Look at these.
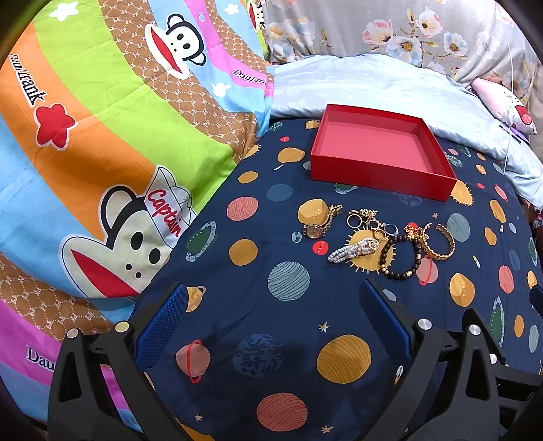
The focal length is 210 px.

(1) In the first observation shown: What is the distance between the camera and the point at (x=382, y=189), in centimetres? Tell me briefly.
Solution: 29.0 centimetres or so.
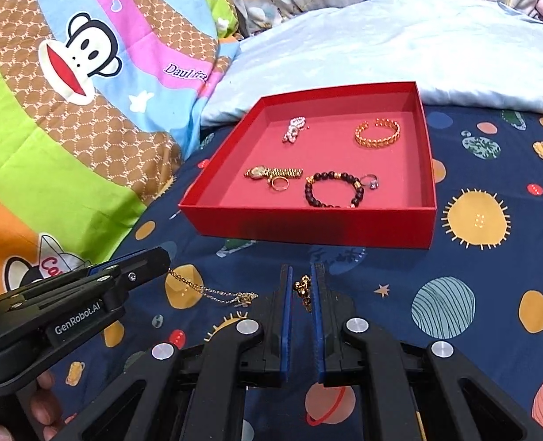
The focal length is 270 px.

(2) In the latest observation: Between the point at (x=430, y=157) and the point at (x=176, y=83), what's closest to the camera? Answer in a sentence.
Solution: Pretty sure it's the point at (x=430, y=157).
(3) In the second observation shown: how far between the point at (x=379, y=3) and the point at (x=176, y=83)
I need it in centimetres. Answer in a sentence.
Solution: The distance is about 81.6 centimetres.
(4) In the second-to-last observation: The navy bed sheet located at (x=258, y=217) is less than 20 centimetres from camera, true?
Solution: No
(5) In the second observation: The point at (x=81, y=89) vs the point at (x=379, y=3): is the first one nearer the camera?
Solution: Yes
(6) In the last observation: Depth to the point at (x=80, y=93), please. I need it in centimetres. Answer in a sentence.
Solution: The depth is 38.5 centimetres.
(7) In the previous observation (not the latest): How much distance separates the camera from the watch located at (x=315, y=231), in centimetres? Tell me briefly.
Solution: Approximately 25.6 centimetres.
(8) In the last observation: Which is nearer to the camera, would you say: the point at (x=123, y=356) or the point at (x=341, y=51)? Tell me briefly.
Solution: Going with the point at (x=123, y=356).
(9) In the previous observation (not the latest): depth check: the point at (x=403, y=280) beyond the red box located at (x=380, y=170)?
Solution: No
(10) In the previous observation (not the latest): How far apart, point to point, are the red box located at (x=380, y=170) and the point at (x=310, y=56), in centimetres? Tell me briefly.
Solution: ~105.4 centimetres
